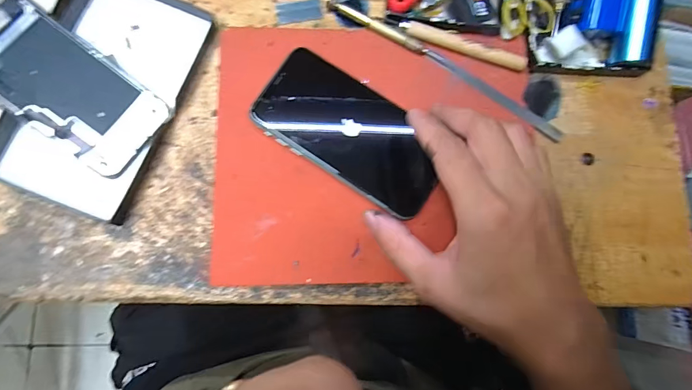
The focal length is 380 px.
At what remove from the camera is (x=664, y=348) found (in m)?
0.41

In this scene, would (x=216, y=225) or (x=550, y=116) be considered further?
(x=550, y=116)

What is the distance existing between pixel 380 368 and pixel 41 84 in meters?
0.40

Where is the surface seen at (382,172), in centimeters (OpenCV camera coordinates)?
(3.8, -2.5, 42.5)

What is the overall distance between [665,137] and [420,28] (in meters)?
0.23

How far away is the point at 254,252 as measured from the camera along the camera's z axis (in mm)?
275

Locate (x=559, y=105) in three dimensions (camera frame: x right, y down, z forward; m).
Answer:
(0.177, -0.075, 0.333)

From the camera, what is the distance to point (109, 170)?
269mm

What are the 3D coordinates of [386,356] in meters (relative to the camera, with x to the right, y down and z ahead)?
(0.042, 0.175, 0.420)

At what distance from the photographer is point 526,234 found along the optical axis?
212 mm

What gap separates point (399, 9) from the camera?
12.37 inches

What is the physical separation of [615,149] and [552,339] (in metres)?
0.20

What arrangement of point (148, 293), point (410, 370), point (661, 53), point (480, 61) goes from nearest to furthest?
point (148, 293)
point (480, 61)
point (661, 53)
point (410, 370)

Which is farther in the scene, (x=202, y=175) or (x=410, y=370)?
(x=410, y=370)

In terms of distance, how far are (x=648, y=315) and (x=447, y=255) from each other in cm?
32.8

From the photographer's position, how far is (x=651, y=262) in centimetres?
32.1

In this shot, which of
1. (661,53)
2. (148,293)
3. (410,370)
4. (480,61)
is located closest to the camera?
(148,293)

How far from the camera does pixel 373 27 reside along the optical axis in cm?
31.5

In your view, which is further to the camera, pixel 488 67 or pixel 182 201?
pixel 488 67

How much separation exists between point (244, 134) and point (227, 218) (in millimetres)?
64

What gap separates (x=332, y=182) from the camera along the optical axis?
28.7cm

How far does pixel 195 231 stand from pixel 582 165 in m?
0.32

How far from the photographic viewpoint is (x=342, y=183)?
28.8 cm
